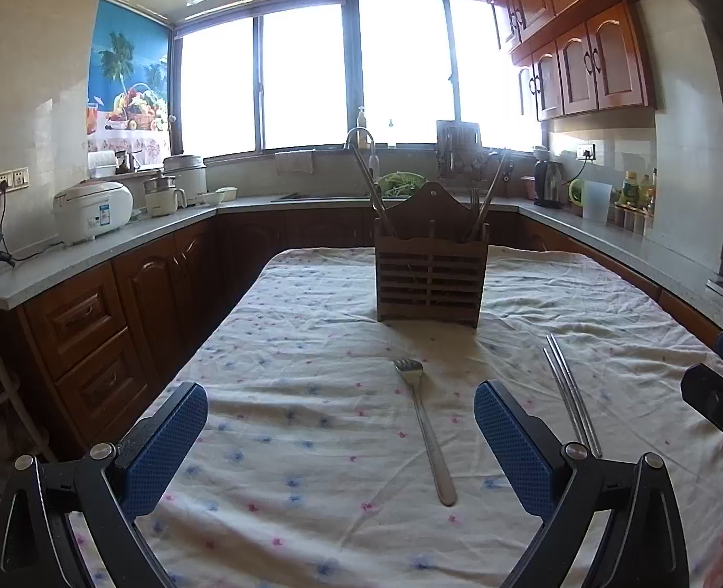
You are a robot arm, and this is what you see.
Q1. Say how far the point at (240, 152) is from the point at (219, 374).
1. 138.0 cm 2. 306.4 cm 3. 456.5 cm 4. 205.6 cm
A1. 4

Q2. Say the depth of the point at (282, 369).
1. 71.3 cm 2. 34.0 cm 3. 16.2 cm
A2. 2

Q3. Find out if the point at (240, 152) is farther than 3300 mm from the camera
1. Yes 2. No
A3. 2

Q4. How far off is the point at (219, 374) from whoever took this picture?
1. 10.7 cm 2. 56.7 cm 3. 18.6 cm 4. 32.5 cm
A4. 4

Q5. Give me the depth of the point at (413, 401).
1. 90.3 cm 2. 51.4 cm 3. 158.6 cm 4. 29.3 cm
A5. 4

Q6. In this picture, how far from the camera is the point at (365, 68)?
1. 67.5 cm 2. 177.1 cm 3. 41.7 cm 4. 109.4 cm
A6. 2

